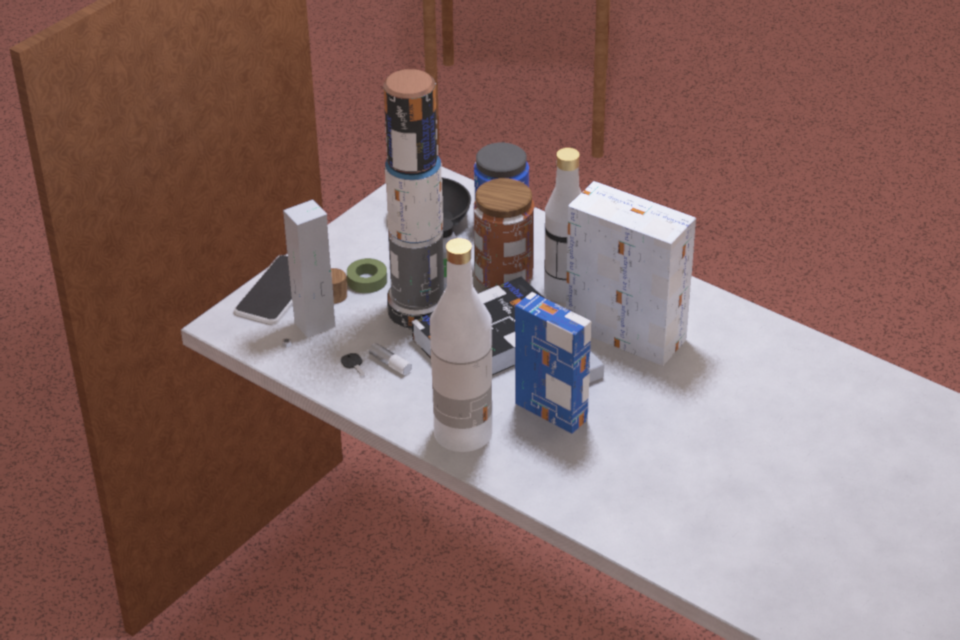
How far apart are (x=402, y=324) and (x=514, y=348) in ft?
0.57

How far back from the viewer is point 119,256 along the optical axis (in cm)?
277.5

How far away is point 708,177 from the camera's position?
166.37 inches

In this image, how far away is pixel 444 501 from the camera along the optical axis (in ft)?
11.26

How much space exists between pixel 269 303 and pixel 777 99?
2183mm

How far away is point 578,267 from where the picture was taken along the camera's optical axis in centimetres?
249.4

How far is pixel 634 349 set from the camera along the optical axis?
8.266 ft

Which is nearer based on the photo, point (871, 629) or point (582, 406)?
point (871, 629)

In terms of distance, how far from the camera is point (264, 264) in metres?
3.08

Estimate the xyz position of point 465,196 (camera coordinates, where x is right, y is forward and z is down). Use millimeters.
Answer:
(-22, 2765, -184)

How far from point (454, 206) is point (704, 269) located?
1.29 metres

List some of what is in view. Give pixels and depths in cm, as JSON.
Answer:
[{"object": "can", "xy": [414, 203], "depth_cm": 243.9}]

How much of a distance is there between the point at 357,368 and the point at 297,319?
4.97 inches

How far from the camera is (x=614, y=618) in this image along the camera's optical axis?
3.21 metres

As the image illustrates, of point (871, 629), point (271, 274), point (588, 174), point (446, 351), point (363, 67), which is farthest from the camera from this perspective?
point (363, 67)

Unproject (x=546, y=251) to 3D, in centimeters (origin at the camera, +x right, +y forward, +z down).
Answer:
(9.2, 257.9, -9.5)

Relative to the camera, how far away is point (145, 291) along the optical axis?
285.5cm
